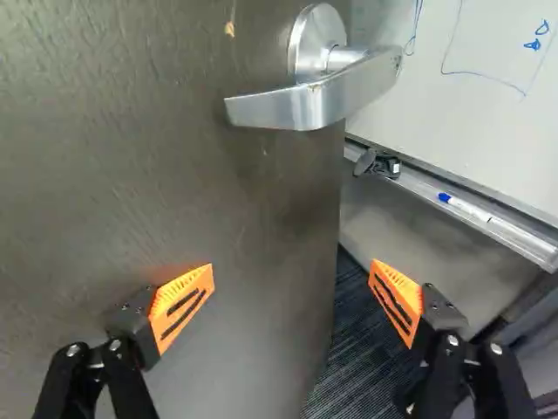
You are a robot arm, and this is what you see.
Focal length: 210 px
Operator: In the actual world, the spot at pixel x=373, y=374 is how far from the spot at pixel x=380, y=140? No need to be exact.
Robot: 88cm
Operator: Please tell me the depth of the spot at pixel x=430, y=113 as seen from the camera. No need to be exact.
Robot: 52cm
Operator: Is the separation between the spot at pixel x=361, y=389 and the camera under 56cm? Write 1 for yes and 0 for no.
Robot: 0
